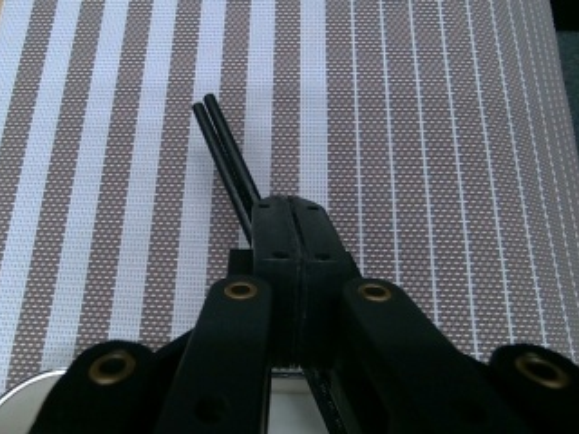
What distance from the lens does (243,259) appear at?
0.292ft

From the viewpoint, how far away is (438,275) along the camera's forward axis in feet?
0.49

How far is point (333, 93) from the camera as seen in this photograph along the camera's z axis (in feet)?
0.55

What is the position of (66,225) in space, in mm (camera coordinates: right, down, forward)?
(-87, 3, 145)

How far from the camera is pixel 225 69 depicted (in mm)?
168

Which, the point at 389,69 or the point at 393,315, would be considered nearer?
the point at 393,315

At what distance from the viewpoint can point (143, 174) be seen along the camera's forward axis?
15.3cm

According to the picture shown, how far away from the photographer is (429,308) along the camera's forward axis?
0.15 m

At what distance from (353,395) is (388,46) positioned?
0.501 ft

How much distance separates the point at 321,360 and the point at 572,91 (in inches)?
43.07

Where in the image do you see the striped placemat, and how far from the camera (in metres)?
(413, 136), 0.165 metres

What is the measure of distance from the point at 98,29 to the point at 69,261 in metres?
0.11

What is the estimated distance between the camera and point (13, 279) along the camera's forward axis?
138 mm

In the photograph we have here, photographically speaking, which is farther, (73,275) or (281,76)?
(281,76)

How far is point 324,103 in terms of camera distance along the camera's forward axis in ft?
0.55

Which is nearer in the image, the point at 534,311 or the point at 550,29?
the point at 534,311

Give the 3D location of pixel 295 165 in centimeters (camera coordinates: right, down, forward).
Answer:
(0.2, -2.1, 15.8)

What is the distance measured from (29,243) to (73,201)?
2.3 cm
